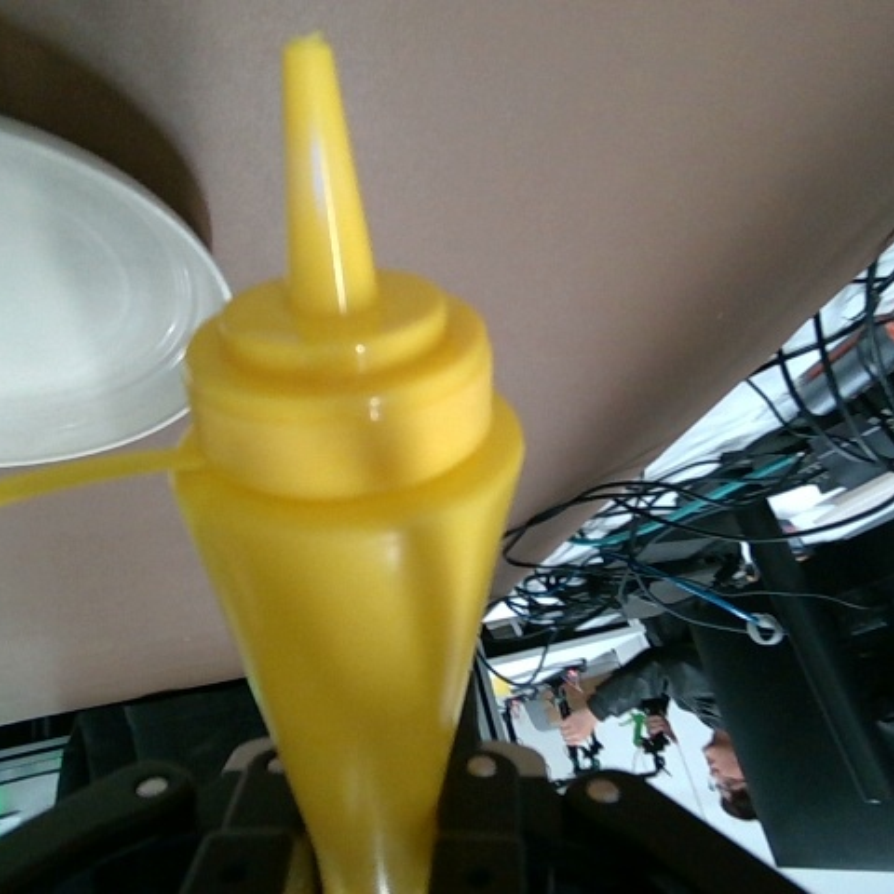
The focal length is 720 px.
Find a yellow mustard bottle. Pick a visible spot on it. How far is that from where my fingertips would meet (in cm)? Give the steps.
Where the fingertips would meet: pixel (404, 712), depth ≈ 16.4 cm
Yellow mustard bottle: pixel (345, 498), depth ≈ 7.9 cm
Ahead = object depth - fingertip depth = 7.9 - 16.4 = -8.5 cm
Right of the fingertips ≈ -0.1 cm
Down from the fingertips ≈ -5.4 cm
Straight-line distance = √(ahead² + right² + down²) = √((-8.5)² + (-0.1)² + (-5.4)²) = 10.1 cm
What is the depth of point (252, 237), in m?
0.292
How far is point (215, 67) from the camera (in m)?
0.223
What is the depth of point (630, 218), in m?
0.345
